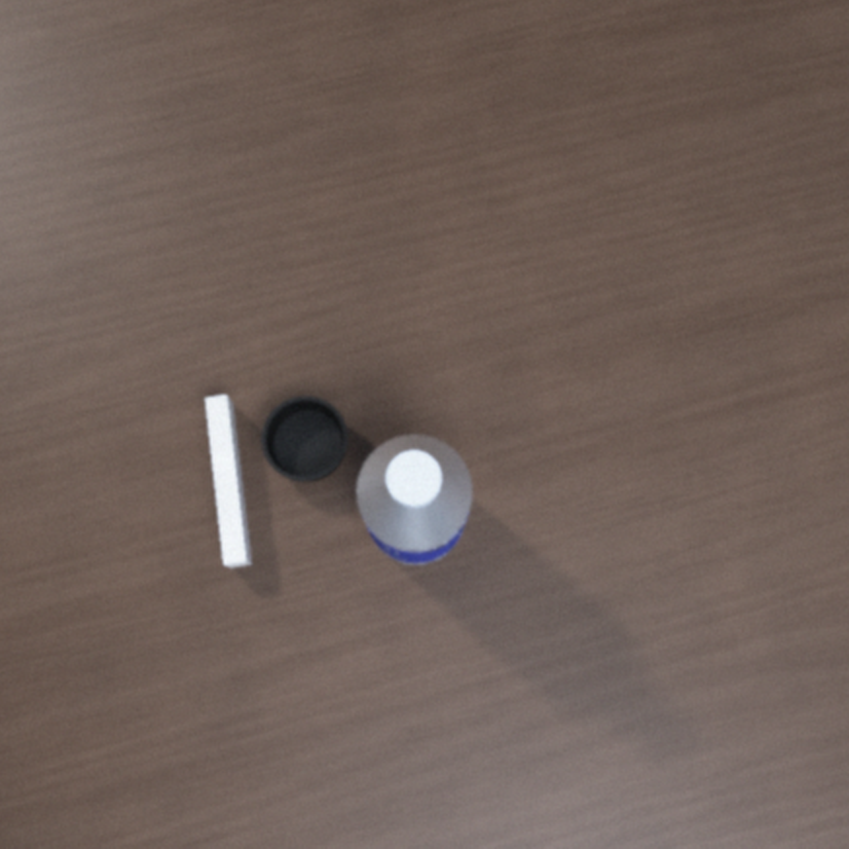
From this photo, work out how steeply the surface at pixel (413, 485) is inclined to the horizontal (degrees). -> 0 deg
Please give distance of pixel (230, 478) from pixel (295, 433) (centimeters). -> 5.7 cm
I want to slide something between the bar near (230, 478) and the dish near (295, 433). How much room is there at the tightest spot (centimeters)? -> 2.0 cm
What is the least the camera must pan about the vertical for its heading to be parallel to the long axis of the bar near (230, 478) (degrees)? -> 10 deg
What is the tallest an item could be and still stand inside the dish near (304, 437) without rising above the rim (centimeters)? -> 2.0 cm
